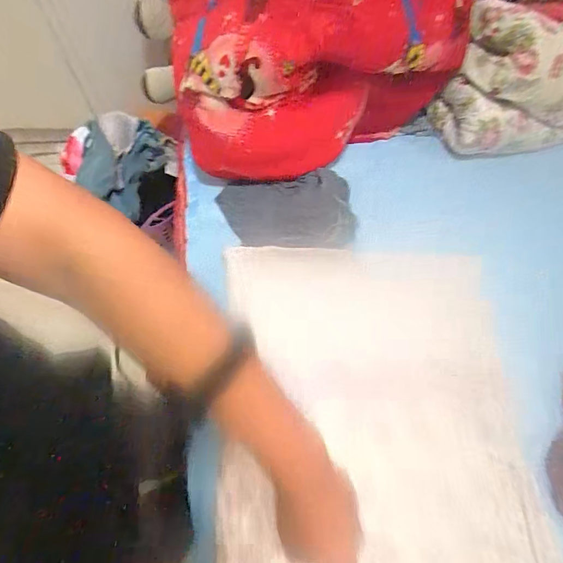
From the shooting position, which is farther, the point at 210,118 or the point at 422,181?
the point at 422,181

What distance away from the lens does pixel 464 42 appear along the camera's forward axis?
0.99m

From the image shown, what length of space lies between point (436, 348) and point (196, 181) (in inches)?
31.22

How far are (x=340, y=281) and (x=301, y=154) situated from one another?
1.217ft

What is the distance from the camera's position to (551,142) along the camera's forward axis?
1.13 metres

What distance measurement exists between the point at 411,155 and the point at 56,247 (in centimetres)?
114.4

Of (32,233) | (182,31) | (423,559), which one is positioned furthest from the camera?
(182,31)

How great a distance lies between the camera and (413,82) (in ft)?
3.72

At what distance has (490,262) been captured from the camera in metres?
1.23

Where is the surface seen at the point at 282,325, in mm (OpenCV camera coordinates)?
(3, 111, 935)

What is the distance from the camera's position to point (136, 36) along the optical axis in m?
1.18

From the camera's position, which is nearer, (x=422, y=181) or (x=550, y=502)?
(x=550, y=502)

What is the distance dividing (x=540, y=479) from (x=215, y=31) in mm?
1330

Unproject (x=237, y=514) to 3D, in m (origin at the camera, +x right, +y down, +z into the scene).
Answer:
(-0.090, 0.476, 0.764)

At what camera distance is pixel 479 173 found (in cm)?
117.6

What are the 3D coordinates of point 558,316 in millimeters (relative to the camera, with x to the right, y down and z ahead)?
(741, 94, 998)

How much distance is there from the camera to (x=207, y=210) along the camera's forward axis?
42.58 inches

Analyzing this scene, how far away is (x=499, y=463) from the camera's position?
803 millimetres

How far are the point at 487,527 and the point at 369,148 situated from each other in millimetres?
1005

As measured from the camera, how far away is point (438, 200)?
1.24 metres

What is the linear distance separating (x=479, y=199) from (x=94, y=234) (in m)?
1.26

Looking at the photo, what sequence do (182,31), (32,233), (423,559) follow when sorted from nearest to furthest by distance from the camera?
(32,233), (423,559), (182,31)

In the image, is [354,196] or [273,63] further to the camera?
[354,196]
